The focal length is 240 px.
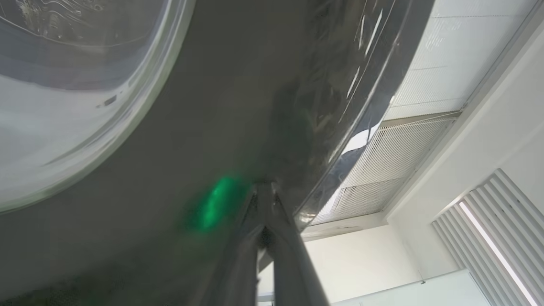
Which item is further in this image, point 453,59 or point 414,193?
point 414,193

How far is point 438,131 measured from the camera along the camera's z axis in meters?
1.873

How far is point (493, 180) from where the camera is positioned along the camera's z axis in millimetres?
1727

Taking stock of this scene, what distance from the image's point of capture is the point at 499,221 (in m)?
1.712

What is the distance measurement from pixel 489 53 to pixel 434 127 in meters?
0.603

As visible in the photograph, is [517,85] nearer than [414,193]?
Yes

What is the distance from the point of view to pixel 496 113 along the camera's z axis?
158.8 centimetres

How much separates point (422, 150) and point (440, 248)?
3.120ft

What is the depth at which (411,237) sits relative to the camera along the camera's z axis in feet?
7.958

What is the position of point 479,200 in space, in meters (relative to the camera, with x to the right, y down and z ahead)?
(1.622, 0.369, 1.831)

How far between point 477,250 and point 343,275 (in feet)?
3.600

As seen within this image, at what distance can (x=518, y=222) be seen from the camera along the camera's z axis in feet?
5.252

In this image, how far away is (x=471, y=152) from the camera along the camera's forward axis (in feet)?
5.895

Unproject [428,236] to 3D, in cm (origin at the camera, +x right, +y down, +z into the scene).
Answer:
(148.8, 80.3, 225.6)

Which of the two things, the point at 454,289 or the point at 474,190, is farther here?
the point at 474,190

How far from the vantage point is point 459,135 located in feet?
6.024

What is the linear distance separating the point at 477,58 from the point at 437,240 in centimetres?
161.2
